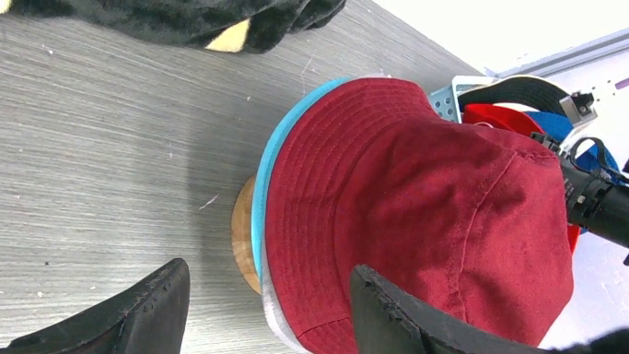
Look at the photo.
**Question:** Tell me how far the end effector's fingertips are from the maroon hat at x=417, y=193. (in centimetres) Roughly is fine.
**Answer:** 12 cm

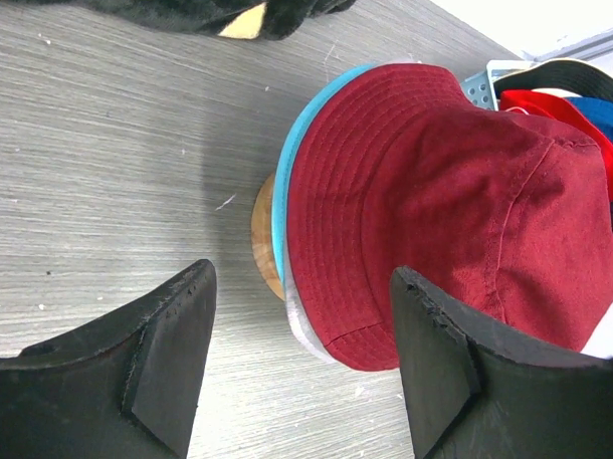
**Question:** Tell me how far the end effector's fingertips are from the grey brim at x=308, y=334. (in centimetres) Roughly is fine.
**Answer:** 16 cm

